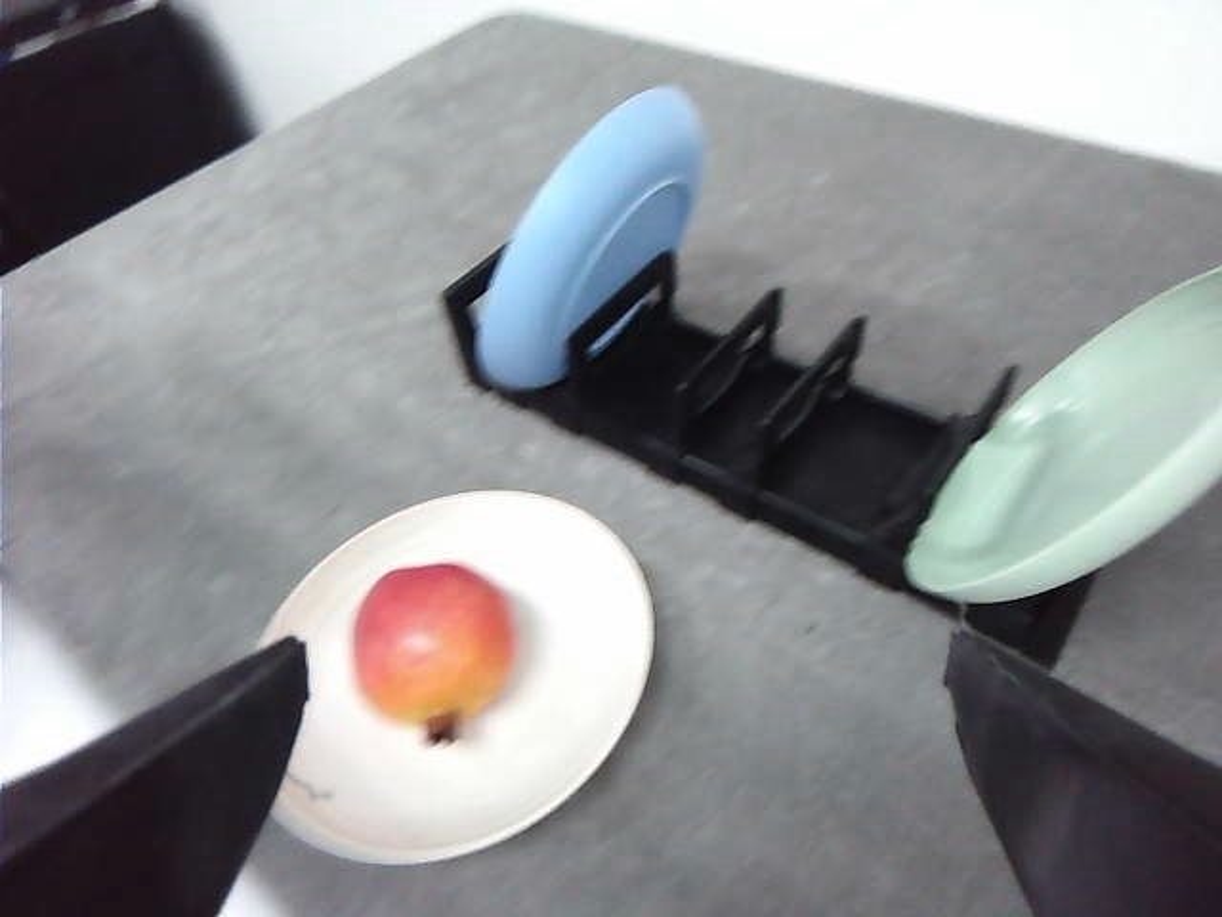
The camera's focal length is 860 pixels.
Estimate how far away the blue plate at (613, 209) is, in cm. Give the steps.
Physical size ≈ 18.7 cm
Edge pixels: (479, 362), (697, 115)
Apparent size = √((697 - 479)² + (362 - 115)²) = 329 px
Distance from the camera = focal length · physical size / apparent size = 860 · 18.7 / 329 = 48.9 cm
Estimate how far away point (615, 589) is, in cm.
46.1
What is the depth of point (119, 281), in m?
0.740
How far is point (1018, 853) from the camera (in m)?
0.098
